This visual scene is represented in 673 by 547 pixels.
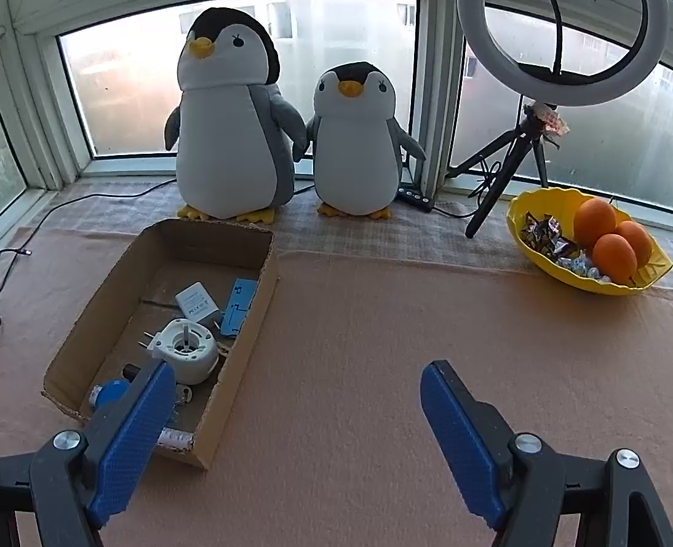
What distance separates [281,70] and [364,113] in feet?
0.56

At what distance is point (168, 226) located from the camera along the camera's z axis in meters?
0.44

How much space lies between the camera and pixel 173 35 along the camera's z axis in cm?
48.2

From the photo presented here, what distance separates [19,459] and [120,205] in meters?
0.62

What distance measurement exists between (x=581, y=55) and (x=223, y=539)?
742 mm

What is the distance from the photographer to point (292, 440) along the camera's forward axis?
0.32m

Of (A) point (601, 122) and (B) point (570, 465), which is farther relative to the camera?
(A) point (601, 122)

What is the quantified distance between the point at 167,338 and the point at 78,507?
0.29m

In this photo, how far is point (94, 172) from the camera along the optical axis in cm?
63.6

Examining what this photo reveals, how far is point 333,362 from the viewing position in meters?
0.38

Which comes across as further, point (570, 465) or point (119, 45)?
point (119, 45)

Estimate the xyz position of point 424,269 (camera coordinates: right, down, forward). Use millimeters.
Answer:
(112, -4, 473)

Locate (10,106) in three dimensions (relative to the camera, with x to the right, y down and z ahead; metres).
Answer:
(-0.598, -0.314, 0.461)

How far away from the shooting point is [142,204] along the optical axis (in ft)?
1.89

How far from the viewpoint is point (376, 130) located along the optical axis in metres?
0.46

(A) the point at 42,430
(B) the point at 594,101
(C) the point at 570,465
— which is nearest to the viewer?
(C) the point at 570,465

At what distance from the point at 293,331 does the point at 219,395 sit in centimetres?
12.5

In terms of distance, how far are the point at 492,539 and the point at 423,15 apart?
0.59 metres

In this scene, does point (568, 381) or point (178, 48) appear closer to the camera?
point (568, 381)

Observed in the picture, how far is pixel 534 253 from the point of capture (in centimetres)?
42.8

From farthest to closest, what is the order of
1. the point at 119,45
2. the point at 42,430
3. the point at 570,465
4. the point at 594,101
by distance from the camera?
the point at 119,45 > the point at 594,101 > the point at 42,430 > the point at 570,465

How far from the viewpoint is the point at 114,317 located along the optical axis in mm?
372

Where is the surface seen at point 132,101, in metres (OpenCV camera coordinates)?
(-0.366, -0.315, 0.572)
